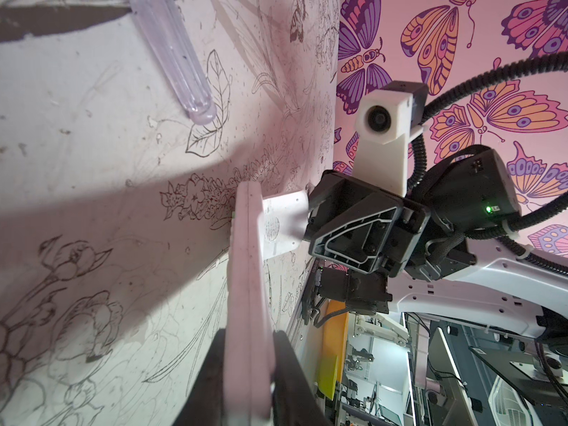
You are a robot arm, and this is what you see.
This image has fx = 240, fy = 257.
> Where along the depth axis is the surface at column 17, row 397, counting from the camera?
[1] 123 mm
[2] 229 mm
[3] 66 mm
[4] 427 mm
[3] 66 mm
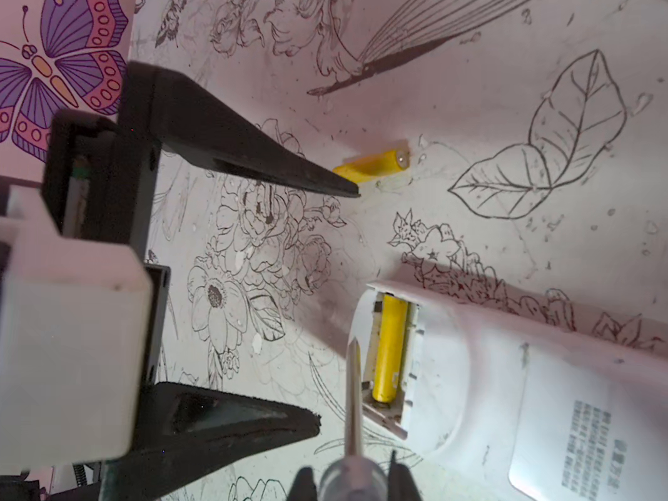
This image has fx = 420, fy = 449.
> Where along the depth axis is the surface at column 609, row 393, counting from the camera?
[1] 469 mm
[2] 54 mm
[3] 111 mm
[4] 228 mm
[3] 111 mm
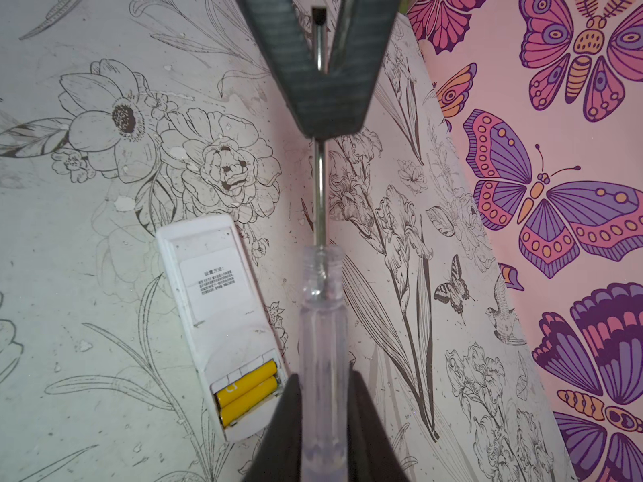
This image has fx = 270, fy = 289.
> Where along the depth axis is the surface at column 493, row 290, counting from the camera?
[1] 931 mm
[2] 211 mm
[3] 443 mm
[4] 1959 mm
[3] 443 mm
